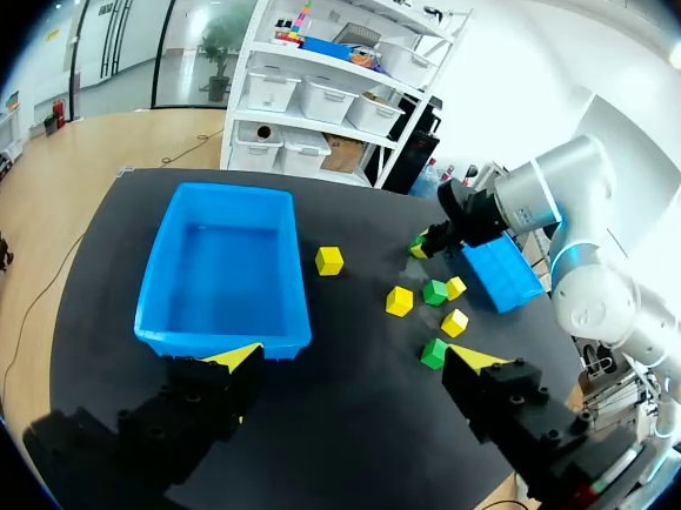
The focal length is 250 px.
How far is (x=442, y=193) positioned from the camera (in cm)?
35.1

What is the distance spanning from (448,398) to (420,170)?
190.3 centimetres

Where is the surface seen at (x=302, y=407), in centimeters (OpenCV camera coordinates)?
(-4.2, 16.3, 22.8)

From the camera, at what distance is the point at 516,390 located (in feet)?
0.187

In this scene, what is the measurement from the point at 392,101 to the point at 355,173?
665mm

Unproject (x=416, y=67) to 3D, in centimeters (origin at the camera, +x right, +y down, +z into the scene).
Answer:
(43.8, -112.9, 111.8)

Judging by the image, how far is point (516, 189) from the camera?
263 mm

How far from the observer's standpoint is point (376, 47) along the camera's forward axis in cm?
116.7

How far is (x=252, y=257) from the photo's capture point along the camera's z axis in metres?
0.335

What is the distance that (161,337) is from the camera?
0.162 meters

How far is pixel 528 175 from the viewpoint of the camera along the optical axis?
0.802ft

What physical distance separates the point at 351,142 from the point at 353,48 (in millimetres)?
679

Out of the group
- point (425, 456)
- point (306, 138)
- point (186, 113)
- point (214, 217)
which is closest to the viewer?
point (425, 456)

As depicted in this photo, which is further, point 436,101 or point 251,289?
point 436,101

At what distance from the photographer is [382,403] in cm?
25.8

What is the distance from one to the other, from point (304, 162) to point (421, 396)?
1502 mm

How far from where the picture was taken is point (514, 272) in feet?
1.810

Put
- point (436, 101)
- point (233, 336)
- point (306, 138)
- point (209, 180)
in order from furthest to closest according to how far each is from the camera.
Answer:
point (436, 101) → point (306, 138) → point (209, 180) → point (233, 336)

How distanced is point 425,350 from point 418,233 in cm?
29.5

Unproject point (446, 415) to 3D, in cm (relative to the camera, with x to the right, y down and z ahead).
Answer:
(14.3, 22.1, 26.5)

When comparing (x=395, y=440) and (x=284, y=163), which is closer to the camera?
(x=395, y=440)

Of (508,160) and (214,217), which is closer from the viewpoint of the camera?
(214,217)

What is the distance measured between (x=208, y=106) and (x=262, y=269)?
2.977 m
